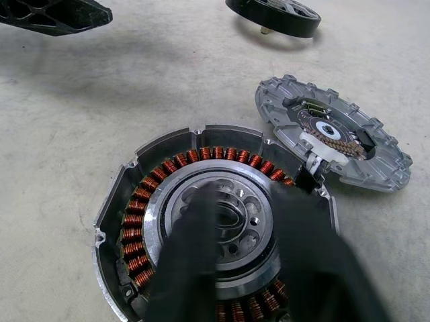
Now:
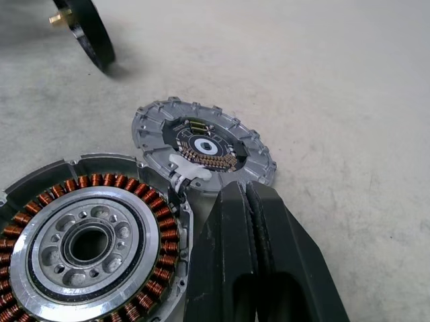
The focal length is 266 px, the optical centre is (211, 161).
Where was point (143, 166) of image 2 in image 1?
[269, 142]
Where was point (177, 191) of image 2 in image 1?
[312, 173]
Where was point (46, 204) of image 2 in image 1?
[171, 171]
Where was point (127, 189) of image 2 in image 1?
[252, 165]
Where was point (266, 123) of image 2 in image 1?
[387, 113]
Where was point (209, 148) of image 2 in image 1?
[332, 133]
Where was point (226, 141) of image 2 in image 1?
[346, 128]
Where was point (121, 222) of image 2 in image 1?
[249, 197]
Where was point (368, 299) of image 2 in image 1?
out of view
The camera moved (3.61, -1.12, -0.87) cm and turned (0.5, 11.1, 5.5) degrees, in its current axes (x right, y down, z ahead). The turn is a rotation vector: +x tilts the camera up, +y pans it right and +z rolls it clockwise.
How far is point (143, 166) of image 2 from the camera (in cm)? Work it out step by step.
Match in image 1: (269, 142)
Lens distortion: small
With the camera's turn undone = (269, 142) rotated by (-0.5, -11.1, -5.5) degrees = (215, 142)
Parallax in x = 215 - 143 = 72 px
Pixels from centre = 215 - 211 = 4 px
Depth = (focal length · move right - pixels from centre · move ahead) / parallax = (266 · 3.61 - 4 · (-0.87)) / 72 = (960.26 - (-3.48)) / 72 = 963.74 / 72 = 13.4 cm
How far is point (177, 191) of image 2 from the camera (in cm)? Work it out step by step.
Match in image 1: (312, 173)
Lens distortion: small
With the camera's turn undone = (312, 173) rotated by (-0.5, -11.1, -5.5) degrees = (257, 168)
Parallax in x = 257 - 177 = 80 px
Pixels from centre = 257 - 211 = 46 px
Depth = (focal length · move right - pixels from centre · move ahead) / parallax = (266 · 3.61 - 46 · (-0.87)) / 80 = (960.26 - (-40.02)) / 80 = 1000.28 / 80 = 12.5 cm
